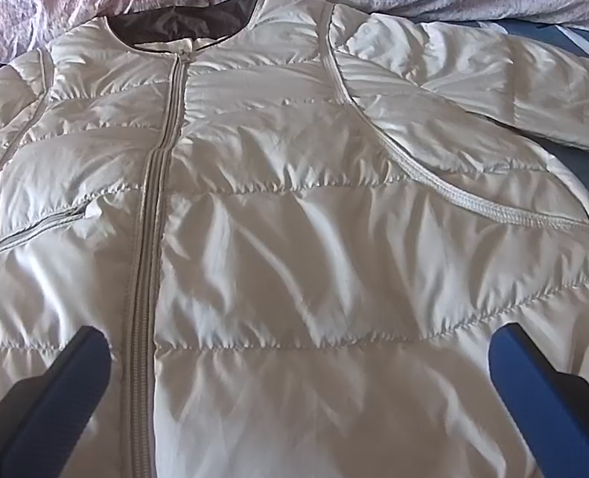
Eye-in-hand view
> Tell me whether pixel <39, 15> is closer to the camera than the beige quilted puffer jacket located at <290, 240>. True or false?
false
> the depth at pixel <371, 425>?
17.5 cm
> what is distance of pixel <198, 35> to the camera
46.9 cm
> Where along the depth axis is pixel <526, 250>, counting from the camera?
22.4 cm
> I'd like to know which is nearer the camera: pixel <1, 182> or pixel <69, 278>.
pixel <69, 278>
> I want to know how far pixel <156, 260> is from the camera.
23.0 cm
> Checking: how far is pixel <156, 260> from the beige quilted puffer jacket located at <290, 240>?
7.0 cm
